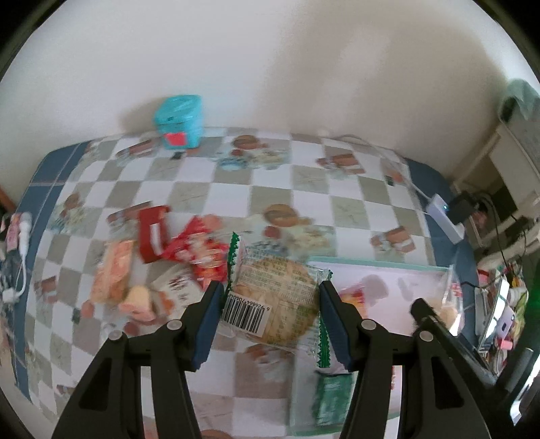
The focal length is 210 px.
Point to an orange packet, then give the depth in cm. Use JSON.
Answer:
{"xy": [113, 273], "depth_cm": 20.9}

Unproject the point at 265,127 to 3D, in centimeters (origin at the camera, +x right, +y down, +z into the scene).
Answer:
(-0.9, -22.1, 39.9)

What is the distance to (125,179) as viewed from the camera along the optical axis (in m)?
0.318

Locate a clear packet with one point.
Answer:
[273,297]

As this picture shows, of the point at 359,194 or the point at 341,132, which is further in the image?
the point at 341,132

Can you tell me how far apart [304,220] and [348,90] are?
27.4 centimetres

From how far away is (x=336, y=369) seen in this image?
7.76 inches

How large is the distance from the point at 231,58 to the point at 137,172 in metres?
0.273

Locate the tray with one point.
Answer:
(371,260)

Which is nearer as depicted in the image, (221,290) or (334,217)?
(221,290)

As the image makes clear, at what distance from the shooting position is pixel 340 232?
0.309m

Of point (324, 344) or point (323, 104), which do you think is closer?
point (324, 344)

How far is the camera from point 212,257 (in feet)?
0.774

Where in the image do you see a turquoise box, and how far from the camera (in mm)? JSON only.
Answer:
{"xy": [179, 121], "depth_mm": 290}

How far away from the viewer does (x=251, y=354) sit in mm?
221

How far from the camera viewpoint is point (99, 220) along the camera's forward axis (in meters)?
0.275

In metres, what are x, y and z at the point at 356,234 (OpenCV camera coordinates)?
(0.139, 0.004, 0.310)

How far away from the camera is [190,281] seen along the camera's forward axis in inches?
9.24

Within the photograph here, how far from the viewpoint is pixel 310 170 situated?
1.190 ft

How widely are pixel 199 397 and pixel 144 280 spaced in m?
0.173

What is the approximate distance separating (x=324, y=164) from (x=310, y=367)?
1.125 feet
